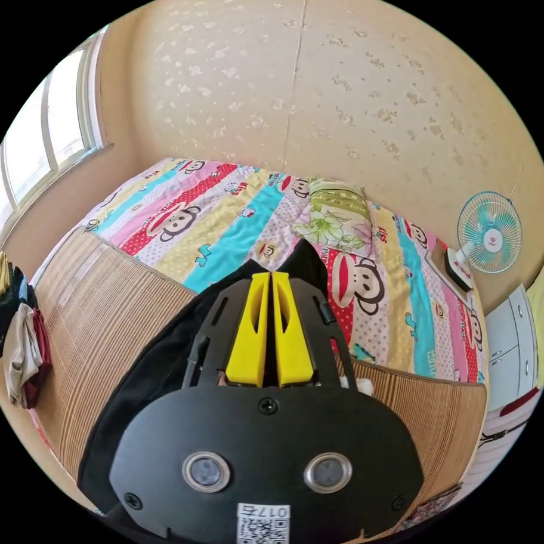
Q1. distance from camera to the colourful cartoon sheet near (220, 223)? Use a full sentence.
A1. The depth of the colourful cartoon sheet near (220, 223) is 56 cm.

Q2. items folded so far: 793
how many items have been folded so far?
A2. 793 items have been folded so far.

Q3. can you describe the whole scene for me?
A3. it's a bedroom with a bed covered by a colourful cartoon monkey sheet and a brown woven mat, with a green floral pillow near the patterned wall. there's a bright window on the left with some clothes hanging below it, and a blue fan and a pale cabinet on the right. a black gripper with yellow fingers is in the foreground, with something black lying on the bed under it.

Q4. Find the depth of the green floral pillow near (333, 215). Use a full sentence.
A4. From where the picture was taken, the green floral pillow near (333, 215) is about 59 cm away.

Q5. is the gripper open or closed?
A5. closed, or very nearly

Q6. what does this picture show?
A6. a gripper with yellow fingers held over a bed in a bedroom, seen through a round fisheye lens.

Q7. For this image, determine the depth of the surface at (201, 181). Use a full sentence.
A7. Measured from the camera, the surface at (201, 181) is 75 cm away.

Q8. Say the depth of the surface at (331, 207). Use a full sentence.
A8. Looking through the camera, the surface at (331, 207) is about 61 cm away.

